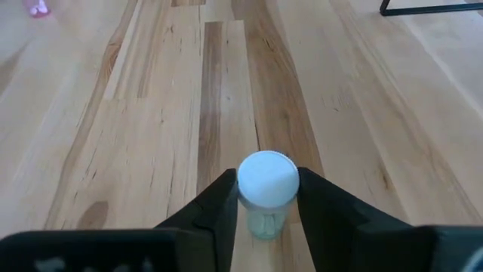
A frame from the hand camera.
Q1. In the end effector frame, what up/down move lines me up with the pink bottle at (42,12), in cm? No need to be exact.
A1. up 9 cm

Q2. Quick one: lateral offset from the jaws to the pink bottle at (42,12), in cm? No need to be exact.
A2. left 26 cm

Q3. How far in the gripper's pointing direction does the pink bottle at (42,12) lie beyond the fingertips, in cm? No need to be exact.
A3. 23 cm

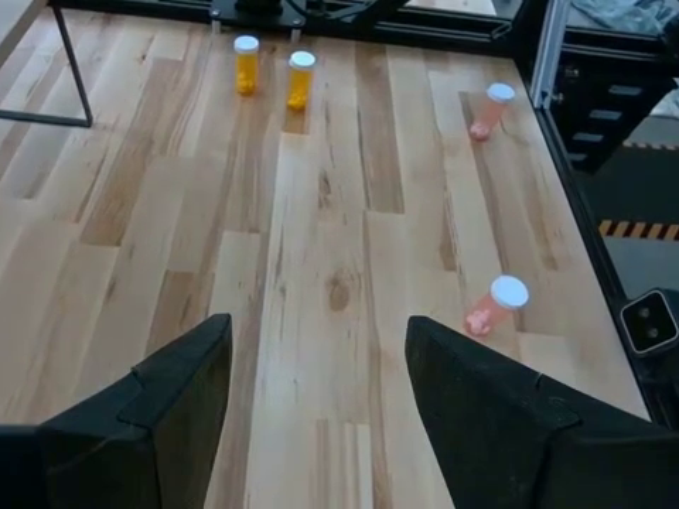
Q4. Quick one: lateral offset from the jaws to the white cap at (507,287), in cm? No need to be exact.
A4. right 16 cm

Q5. How far in the gripper's pointing direction does the white cap at (507,287) lie beyond the fingertips, in cm? No need to be exact.
A5. 23 cm

